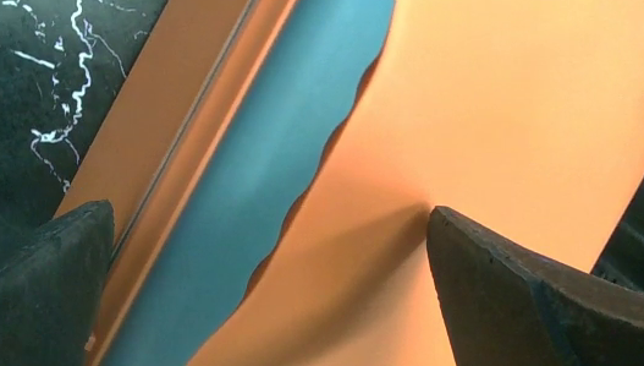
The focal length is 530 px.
> Tell me if point (113, 304) is beyond 0.072 metres from the camera.
Yep.
> How far does the camera sit from point (396, 202)?
0.141 metres.
> How far off is point (582, 136) from whoever took this picture?
0.177 metres.
> I'd like the distance from the camera to point (343, 209).
0.132 metres.
> Please tell me the depth of point (523, 332) as seen from the camera.
0.098 metres.
> Please tell me the depth of point (617, 54) as seen from the camera.
0.173 metres.
> Say the depth of point (201, 211).
0.113 metres.
